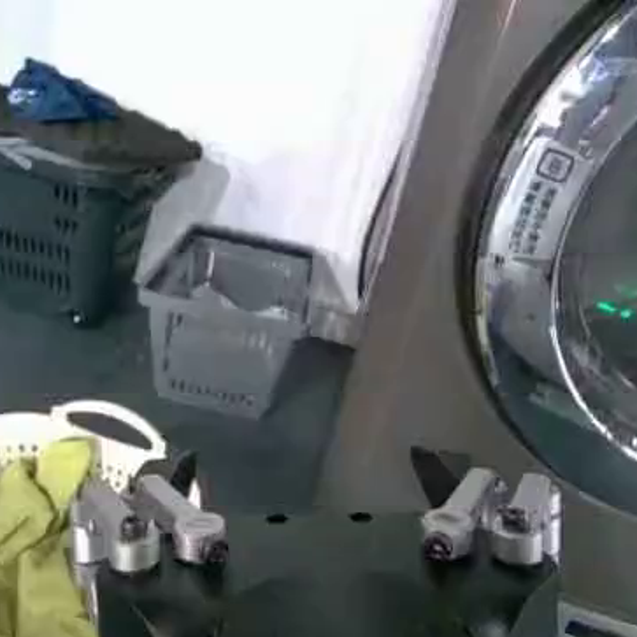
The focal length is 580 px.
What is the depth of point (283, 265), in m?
1.308
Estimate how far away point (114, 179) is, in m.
1.053
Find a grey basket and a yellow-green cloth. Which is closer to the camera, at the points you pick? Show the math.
Grey basket: pixel (227, 357), depth: about 99.9 cm
Yellow-green cloth: pixel (6, 602), depth: about 57.5 cm
Comparison: 57.5 < 99.9
Closer: yellow-green cloth
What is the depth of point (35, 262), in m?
1.152
